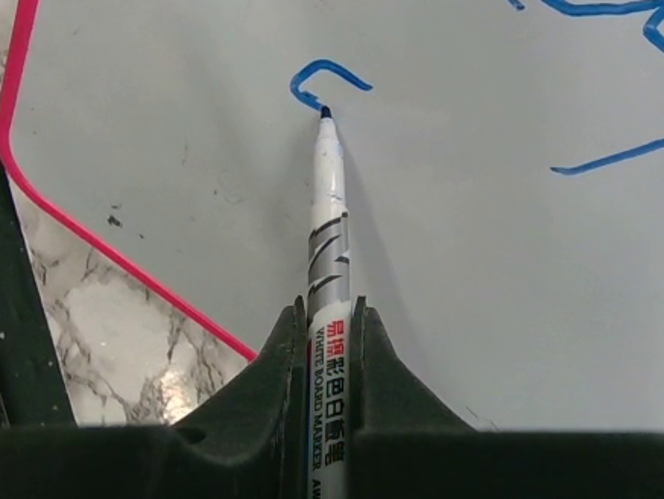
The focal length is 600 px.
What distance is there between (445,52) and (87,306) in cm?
20.8

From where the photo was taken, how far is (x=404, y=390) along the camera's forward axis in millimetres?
93

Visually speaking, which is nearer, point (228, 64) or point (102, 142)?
point (228, 64)

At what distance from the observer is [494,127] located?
15.0 cm

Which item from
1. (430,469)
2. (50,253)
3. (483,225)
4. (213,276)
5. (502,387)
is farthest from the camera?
(50,253)

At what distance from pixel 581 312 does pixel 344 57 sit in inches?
3.95

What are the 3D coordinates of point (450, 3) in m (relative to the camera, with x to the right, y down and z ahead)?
(0.028, -0.057, 0.137)

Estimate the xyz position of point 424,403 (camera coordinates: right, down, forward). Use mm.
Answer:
(14, 23, 88)

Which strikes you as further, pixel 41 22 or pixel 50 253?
pixel 50 253

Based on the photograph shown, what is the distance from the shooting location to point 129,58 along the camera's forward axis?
7.09 inches

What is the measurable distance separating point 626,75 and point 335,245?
0.253 feet

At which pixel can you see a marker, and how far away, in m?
(325, 216), 0.143 m

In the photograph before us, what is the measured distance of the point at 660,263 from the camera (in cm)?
15.5

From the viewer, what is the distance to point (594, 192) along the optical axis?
15.0 cm

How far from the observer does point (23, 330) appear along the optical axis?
0.28 meters

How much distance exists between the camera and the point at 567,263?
0.543 ft

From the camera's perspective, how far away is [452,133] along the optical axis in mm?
156

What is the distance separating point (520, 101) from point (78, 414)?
0.24 meters
